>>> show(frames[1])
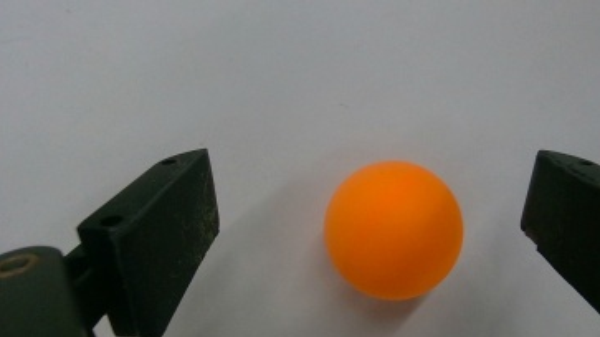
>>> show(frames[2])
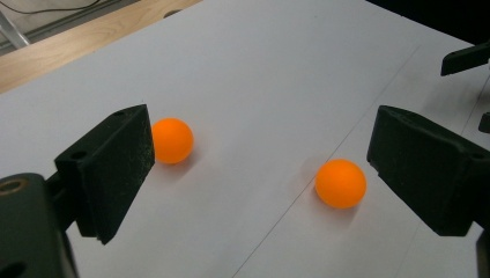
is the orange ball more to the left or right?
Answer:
right
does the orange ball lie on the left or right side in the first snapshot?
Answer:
right
